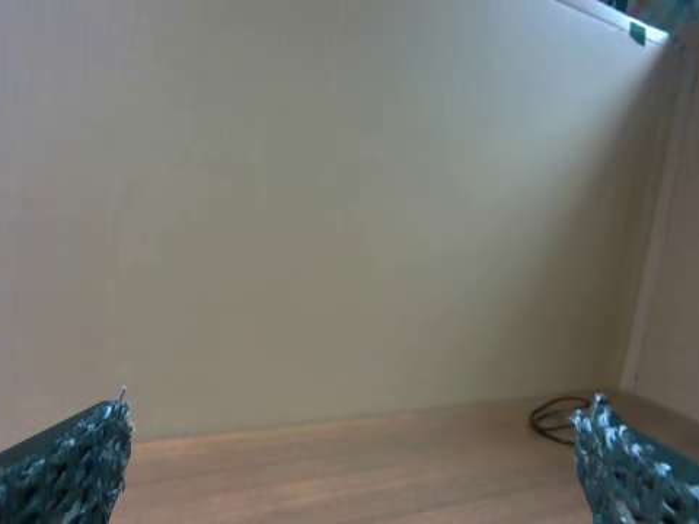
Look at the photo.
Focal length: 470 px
[request] I need to know which of the surface at (182, 204) and the surface at (460, 172) is farther from the camera.
[reply] the surface at (460, 172)
[request] Tell me: the surface at (246, 437) or the surface at (510, 502), which is nearer the camera?
[reply] the surface at (510, 502)
[request] How far off is the surface at (91, 380) from the surface at (407, 417) (centimetres)?
[reply] 47.0 cm
[request] Straight-line distance, the surface at (246, 437) to the surface at (510, 502) (centimetres)?
[reply] 35.8 cm
[request] From the camera's viewpoint, is the surface at (206, 251) closer in than the surface at (407, 417)? True or false?
[reply] true
[request] How far away does the surface at (91, 380) sit from the point where this was shot (centimetres)?
[reply] 59.1 cm
[request] Based on this photo, what's the distance between the surface at (182, 204) and the surface at (460, 172) (centimetres)?
[reply] 43.0 cm
